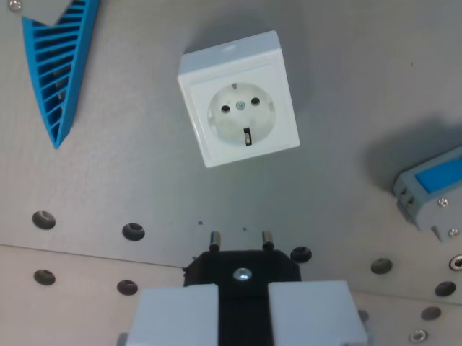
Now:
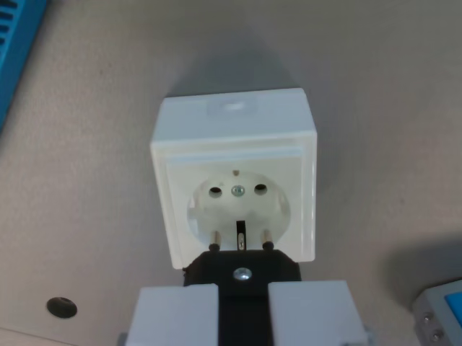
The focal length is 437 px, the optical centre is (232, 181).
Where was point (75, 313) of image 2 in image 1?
[143, 235]
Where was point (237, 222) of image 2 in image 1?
[244, 129]
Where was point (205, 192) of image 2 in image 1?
[218, 109]
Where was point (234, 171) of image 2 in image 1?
[233, 85]
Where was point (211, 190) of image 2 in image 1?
[223, 108]
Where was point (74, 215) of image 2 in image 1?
[134, 154]
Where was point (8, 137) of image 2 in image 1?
[83, 102]
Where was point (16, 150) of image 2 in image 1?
[89, 111]
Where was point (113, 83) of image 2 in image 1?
[147, 50]
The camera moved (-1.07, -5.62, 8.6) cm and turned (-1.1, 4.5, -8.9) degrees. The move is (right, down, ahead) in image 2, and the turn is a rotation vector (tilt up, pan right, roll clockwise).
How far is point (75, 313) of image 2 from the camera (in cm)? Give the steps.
In image 1: (143, 235)
Lens distortion: small
Corrected for the turn = (143, 235) rotated by (1.1, -4.5, 8.9) degrees = (100, 210)
Disparity in y = 210 - 313 = -103 px
Pixels from centre = 210 - 181 = 29 px
Depth = (focal length * move down - pixels from centre * move ahead) / disparity = (437 * (-5.62) - 29 * 8.6) / (-103) = (-2455.94 - 249.4) / (-103) = -2705.34 / (-103) = 26.3 cm
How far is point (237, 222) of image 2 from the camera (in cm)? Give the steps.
In image 1: (244, 129)
Lens distortion: small
Corrected for the turn = (244, 129) rotated by (1.1, -4.5, 8.9) degrees = (218, 120)
Disparity in y = 120 - 222 = -102 px
Pixels from centre = 120 - 181 = -61 px
Depth = (focal length * move down - pixels from centre * move ahead) / disparity = (437 * (-5.62) - (-61) * 8.6) / (-102) = (-2455.94 - (-524.6)) / (-102) = -1931.34 / (-102) = 18.9 cm
